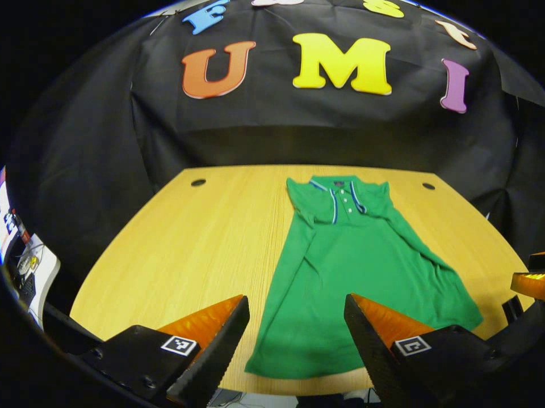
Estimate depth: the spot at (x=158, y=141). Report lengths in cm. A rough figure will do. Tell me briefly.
The spot at (x=158, y=141) is at a depth of 62 cm.
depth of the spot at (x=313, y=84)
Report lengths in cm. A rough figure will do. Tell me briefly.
In this image, the depth of the spot at (x=313, y=84) is roughly 45 cm.
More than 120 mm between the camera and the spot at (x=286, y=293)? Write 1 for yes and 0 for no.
1
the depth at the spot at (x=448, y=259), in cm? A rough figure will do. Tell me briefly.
The distance from the camera to the spot at (x=448, y=259) is 21 cm.
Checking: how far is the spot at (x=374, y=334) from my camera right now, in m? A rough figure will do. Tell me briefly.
Relative to the camera, the spot at (x=374, y=334) sits at a depth of 0.06 m.
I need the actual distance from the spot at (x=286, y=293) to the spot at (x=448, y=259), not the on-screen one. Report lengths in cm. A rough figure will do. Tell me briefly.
As the crow flies, the spot at (x=286, y=293) to the spot at (x=448, y=259) is 32 cm.
